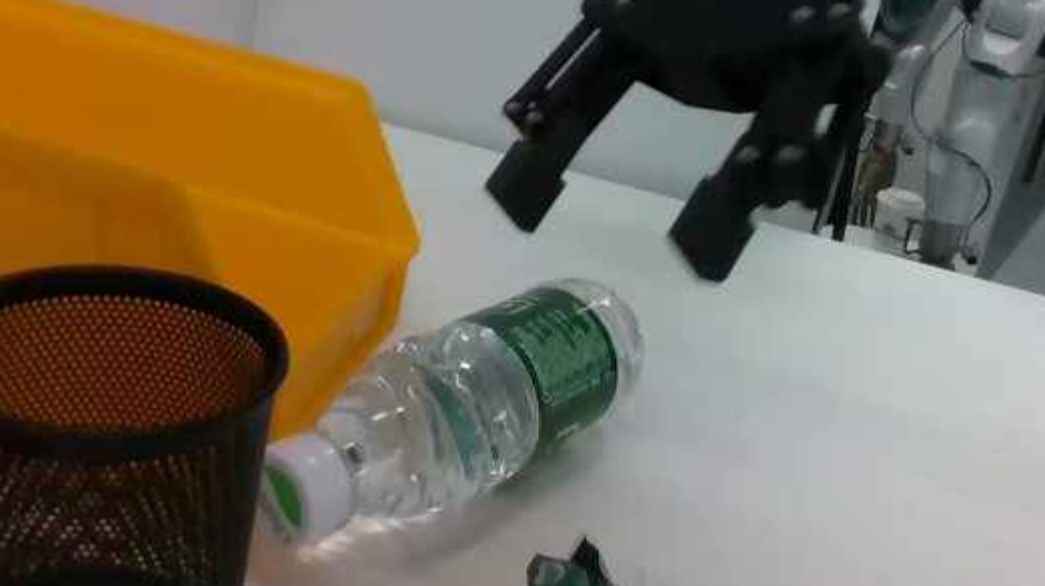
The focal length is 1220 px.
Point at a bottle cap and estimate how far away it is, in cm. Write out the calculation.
Position in the image: (307, 485)
Edge pixels: (306, 435), (306, 543)
Apparent size = 543 − 435 = 108 px
Real size ≈ 3.1 cm
Depth = focal length × real size ÷ apparent size = 1220 × 3.1 ÷ 108 = 35.0 cm
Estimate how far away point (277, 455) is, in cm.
36.6
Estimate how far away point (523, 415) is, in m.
0.43
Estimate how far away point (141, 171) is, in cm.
35.5
